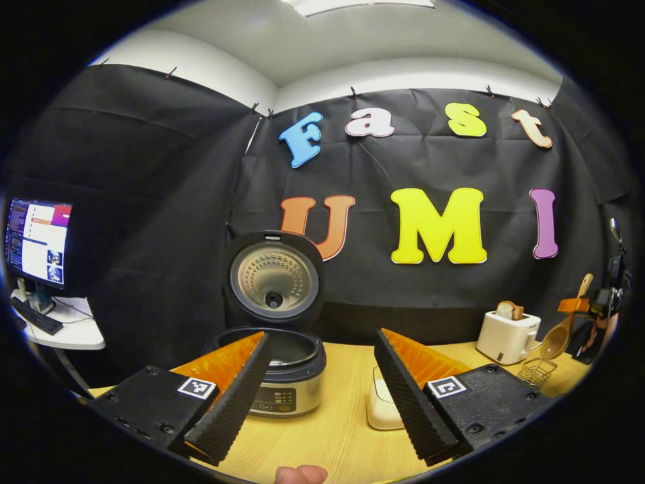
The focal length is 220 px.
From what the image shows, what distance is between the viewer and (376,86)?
0.864 m

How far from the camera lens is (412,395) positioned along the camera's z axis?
0.063m

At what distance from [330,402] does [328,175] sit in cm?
88.4

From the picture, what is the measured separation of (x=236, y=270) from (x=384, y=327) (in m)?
0.534

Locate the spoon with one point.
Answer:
(561, 333)

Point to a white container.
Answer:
[379, 410]

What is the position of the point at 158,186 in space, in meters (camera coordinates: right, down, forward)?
(-0.682, -0.261, 0.660)

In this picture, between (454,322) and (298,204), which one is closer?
(454,322)

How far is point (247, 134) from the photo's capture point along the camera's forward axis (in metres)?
1.037

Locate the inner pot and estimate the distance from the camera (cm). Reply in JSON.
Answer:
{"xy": [293, 349], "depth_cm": 40.3}

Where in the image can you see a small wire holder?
(537, 370)

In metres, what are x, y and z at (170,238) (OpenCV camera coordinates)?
(-0.625, -0.019, 0.712)

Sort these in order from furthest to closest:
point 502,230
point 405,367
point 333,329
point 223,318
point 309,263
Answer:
point 223,318 > point 333,329 > point 502,230 > point 309,263 > point 405,367

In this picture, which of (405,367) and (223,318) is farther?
(223,318)

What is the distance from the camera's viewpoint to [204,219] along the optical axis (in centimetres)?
84.6

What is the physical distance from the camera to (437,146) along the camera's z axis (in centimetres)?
66.0

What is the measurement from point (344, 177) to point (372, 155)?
15.8 centimetres

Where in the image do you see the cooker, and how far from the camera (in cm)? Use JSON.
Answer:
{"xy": [275, 376], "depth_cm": 23.7}

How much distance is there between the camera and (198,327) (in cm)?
75.2

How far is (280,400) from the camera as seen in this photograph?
0.221 m

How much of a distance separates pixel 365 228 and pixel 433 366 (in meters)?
0.682

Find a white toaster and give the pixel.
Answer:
(507,336)

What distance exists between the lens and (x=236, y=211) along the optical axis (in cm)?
93.1
